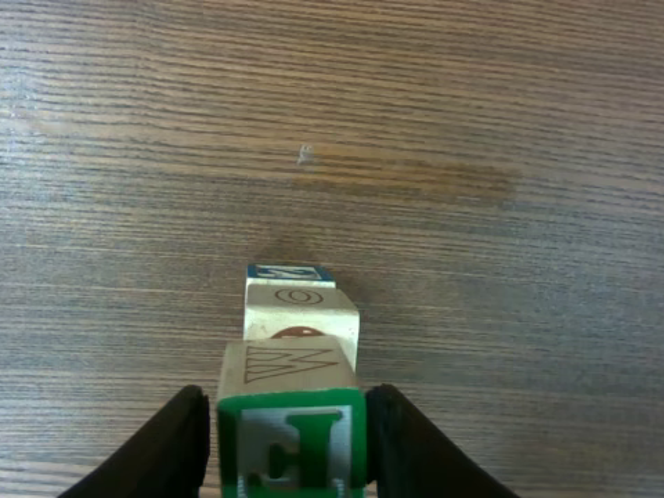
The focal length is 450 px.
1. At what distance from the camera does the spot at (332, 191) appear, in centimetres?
17.4 cm
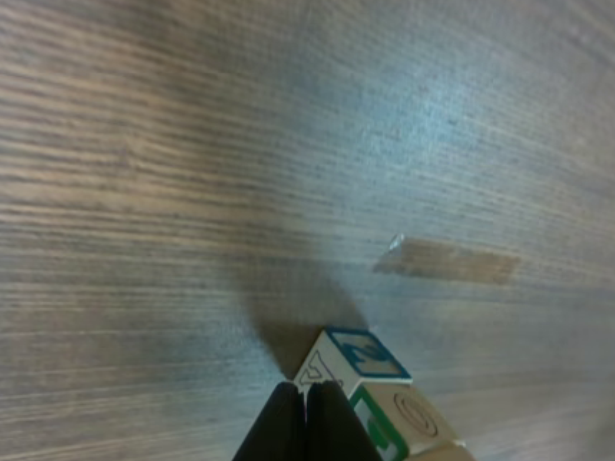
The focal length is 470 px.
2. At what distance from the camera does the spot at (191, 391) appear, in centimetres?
16.9 cm
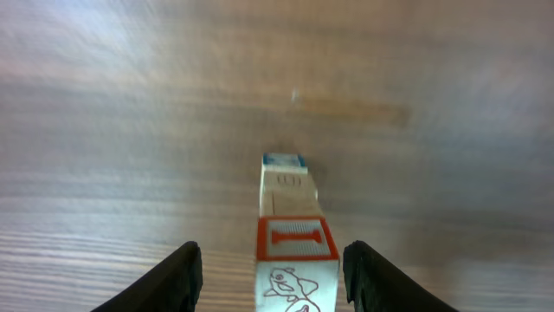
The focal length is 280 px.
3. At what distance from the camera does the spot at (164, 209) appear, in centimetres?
22.0 cm
